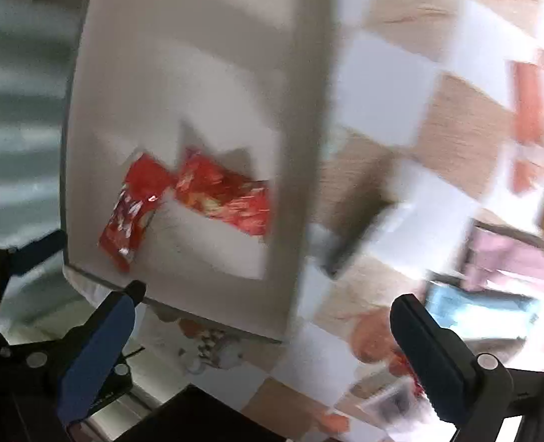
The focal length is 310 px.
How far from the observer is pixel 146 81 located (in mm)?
202

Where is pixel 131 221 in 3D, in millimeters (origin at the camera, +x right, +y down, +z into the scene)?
(-114, 1, 232)

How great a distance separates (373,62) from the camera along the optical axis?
170 mm

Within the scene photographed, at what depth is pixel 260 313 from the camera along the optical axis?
0.737ft

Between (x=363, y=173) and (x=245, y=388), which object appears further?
(x=245, y=388)

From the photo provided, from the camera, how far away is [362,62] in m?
0.17

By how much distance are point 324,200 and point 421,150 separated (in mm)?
72

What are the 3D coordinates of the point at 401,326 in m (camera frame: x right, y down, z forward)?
(0.047, 0.039, 0.100)

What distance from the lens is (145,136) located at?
0.21 meters

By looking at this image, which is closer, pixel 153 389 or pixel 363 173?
pixel 363 173

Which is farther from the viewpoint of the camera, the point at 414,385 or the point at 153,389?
the point at 153,389

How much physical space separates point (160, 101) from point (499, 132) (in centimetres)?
24.1

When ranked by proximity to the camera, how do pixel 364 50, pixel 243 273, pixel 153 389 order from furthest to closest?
pixel 153 389 → pixel 243 273 → pixel 364 50

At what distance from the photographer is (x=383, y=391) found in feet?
0.71

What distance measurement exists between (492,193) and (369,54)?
0.12 m

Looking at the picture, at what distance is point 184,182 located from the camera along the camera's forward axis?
0.21 m

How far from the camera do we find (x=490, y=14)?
0.14m

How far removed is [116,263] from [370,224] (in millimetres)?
211

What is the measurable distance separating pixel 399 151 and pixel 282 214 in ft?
0.28

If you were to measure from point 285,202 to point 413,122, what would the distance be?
9.9 cm

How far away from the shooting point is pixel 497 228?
171 mm

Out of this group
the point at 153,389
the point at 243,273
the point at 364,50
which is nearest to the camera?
the point at 364,50

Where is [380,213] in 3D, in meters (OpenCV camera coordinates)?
(0.070, -0.004, 0.191)
